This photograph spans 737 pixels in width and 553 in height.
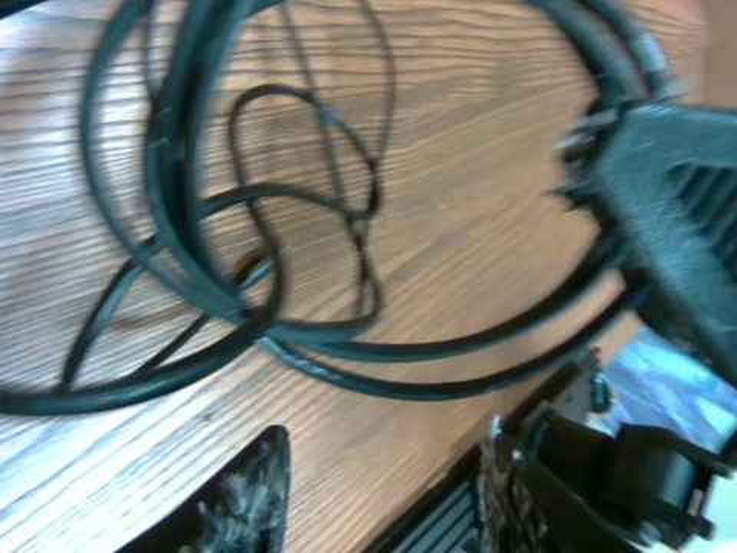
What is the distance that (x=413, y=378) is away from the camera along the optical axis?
1.250 feet

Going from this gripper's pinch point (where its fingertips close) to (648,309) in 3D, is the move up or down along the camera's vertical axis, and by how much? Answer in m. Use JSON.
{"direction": "up", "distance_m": 0.025}

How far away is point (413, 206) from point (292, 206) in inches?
3.95

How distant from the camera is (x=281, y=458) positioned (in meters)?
0.087

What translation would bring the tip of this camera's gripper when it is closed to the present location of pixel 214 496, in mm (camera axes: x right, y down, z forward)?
(-24, -5, -28)

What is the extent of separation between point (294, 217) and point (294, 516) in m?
0.192

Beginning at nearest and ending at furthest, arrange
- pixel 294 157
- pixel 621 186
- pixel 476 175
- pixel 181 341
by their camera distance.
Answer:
pixel 621 186 < pixel 181 341 < pixel 294 157 < pixel 476 175

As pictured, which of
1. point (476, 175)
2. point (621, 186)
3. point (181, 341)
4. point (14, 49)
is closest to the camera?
point (621, 186)

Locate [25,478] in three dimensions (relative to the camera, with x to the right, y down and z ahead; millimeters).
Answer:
(-148, 87, 222)

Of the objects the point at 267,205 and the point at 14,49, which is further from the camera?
the point at 267,205

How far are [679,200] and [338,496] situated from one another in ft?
1.030

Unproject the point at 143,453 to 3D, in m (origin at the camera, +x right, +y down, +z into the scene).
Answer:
(-0.112, 0.089, 0.254)

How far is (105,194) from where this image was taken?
226 millimetres

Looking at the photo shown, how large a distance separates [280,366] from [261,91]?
0.508 ft

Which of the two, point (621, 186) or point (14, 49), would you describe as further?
point (14, 49)

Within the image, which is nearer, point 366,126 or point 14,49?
point 14,49

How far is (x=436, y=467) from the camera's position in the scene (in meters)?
0.417

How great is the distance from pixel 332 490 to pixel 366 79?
272mm

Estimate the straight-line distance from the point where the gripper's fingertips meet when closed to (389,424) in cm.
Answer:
28.6

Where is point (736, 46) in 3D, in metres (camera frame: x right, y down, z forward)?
(0.528, -0.329, 0.681)

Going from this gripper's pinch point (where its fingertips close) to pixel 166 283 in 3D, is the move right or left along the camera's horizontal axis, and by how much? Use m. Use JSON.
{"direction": "left", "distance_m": 0.102}

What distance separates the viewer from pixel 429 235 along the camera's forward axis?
37.0cm

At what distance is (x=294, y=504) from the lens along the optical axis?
32.2 cm

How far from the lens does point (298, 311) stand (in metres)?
0.304

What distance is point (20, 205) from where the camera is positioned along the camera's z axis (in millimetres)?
206

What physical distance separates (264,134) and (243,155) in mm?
18

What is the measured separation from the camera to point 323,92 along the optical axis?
291 mm
